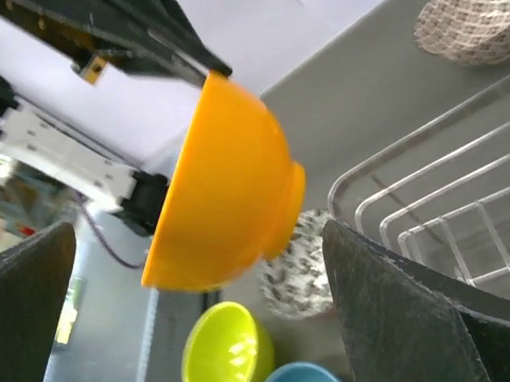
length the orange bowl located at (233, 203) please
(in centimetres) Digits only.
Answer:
8.5
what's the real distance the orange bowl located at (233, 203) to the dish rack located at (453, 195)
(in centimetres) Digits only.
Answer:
31.4
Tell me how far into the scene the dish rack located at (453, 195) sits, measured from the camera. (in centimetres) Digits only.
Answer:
38.6
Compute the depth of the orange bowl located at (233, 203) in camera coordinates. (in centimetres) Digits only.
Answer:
16.1
